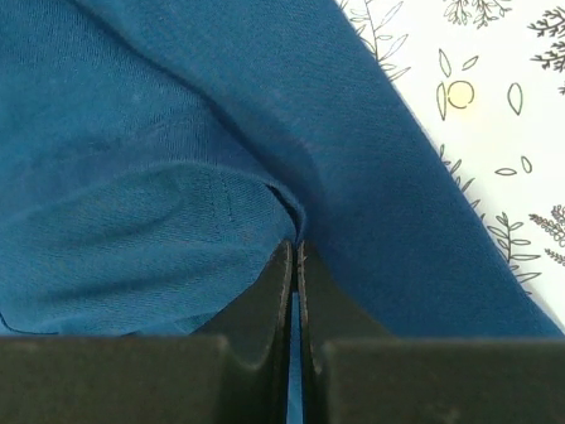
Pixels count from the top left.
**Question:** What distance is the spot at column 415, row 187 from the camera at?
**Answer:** 13.9 centimetres

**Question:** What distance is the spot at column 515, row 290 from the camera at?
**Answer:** 13.5 centimetres

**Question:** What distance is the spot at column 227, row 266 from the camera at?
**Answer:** 15.9 centimetres

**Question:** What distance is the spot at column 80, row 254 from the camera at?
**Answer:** 17.8 centimetres

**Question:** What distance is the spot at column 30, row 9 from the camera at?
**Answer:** 16.4 centimetres

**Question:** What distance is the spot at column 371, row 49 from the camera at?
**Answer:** 13.9 centimetres

